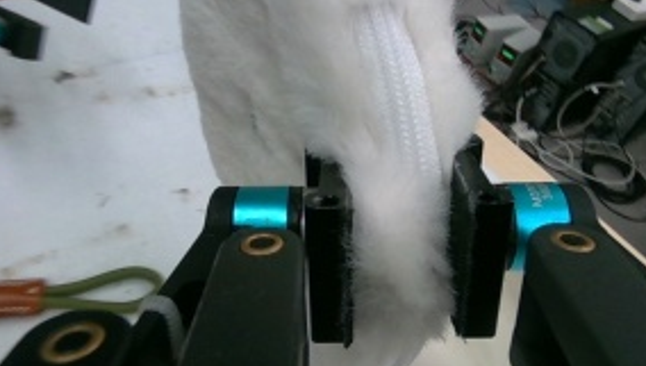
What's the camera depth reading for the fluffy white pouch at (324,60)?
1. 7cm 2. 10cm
2. 10cm
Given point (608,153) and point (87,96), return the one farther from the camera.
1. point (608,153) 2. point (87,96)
1. point (608,153)
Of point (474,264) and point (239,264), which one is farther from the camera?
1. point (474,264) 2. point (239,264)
1. point (474,264)
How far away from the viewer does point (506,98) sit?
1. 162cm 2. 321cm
1. 162cm
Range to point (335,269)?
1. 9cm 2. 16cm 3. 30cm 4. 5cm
1. 9cm
